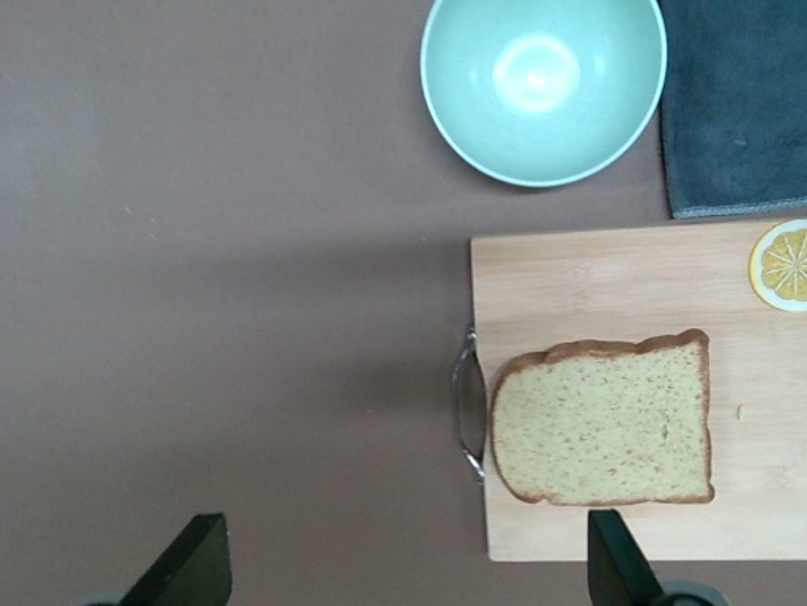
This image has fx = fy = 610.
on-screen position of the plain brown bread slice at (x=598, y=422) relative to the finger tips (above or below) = above
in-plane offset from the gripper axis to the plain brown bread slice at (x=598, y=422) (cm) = right by 11.0, down by 4.9
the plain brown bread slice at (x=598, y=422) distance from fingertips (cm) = 26.1
